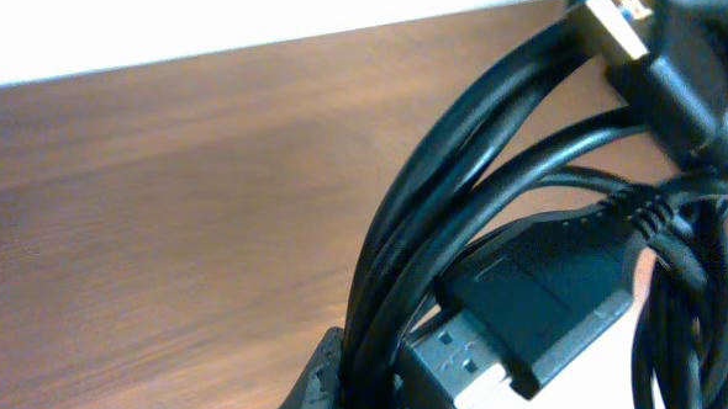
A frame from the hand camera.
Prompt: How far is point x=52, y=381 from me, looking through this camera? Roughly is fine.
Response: about 18 in

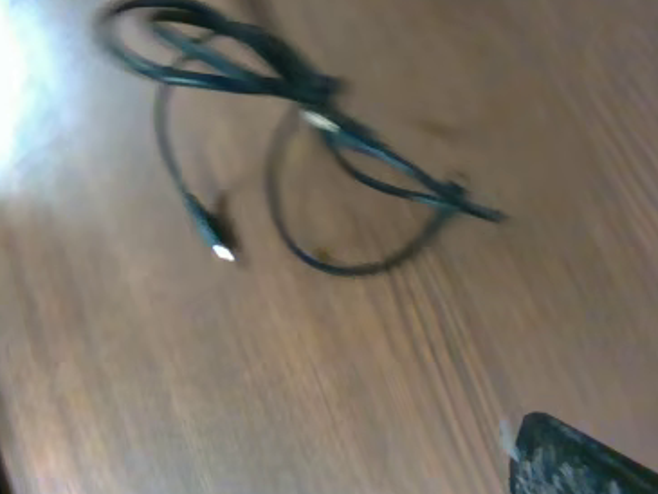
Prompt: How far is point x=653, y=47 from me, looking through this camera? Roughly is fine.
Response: about 17 in

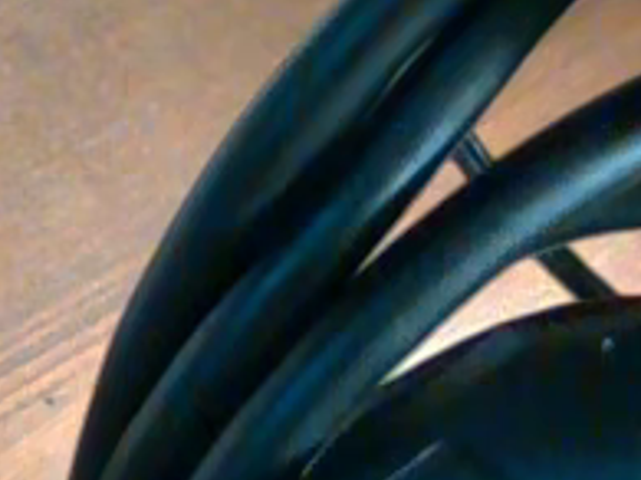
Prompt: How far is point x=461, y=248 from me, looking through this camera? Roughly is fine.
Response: about 3 in

